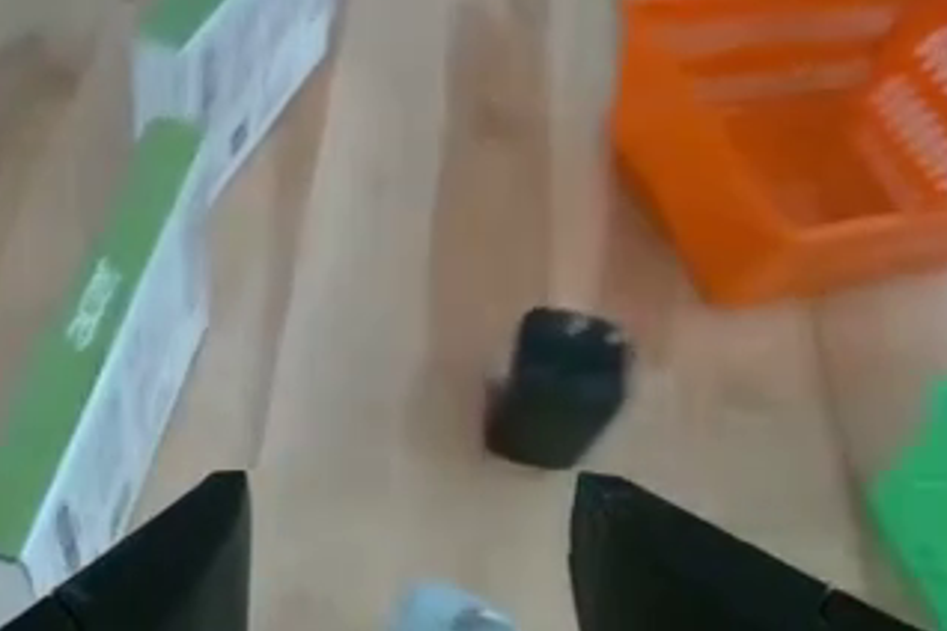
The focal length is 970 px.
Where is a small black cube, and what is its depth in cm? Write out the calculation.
Pixel: (558, 385)
Opposite edges: (527, 465), (591, 317)
Size in the image = √((591 - 527)² + (465 - 317)²) = 161 px
Real size ≈ 4.8 cm
Distance = focal length × real size / size in the image = 970 × 4.8 / 161 = 28.9 cm
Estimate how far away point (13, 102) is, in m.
0.355
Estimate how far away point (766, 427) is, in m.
0.320
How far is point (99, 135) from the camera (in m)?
0.352
